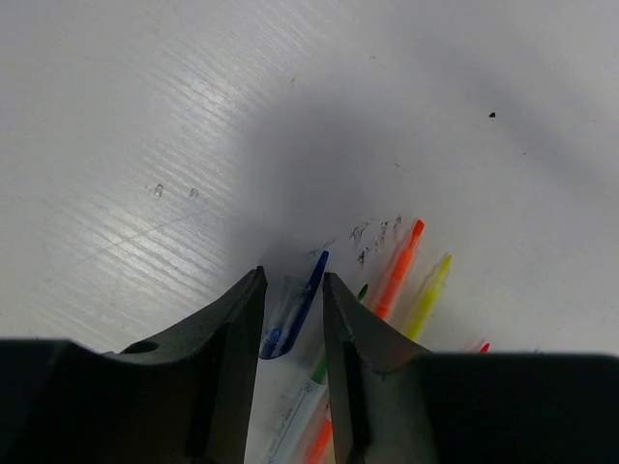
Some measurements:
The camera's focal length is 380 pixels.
1. Which one is more distant from the lens: the surface at x=264, y=408 or the surface at x=47, y=40?
surface at x=264, y=408
2. Estimate the distance from the camera to the surface at x=470, y=179. (in cm) Digits only.
15.0
3. How far is the surface at x=470, y=179 located from the surface at x=264, y=408 in cm? Digits only.
13.0
